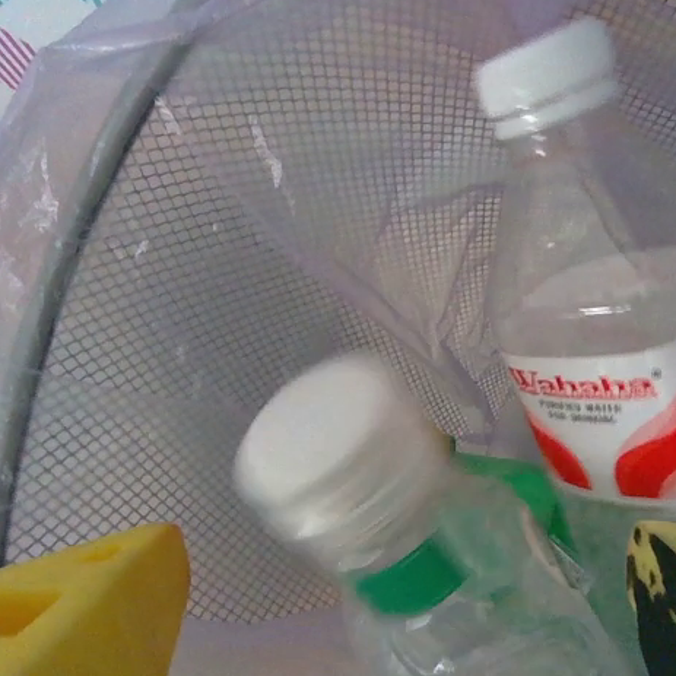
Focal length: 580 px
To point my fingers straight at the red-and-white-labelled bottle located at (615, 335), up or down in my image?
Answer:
Up.
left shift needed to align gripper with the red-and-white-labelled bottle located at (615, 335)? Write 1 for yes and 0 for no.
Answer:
0
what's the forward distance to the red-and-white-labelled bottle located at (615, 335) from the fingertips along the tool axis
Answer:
55 millimetres.
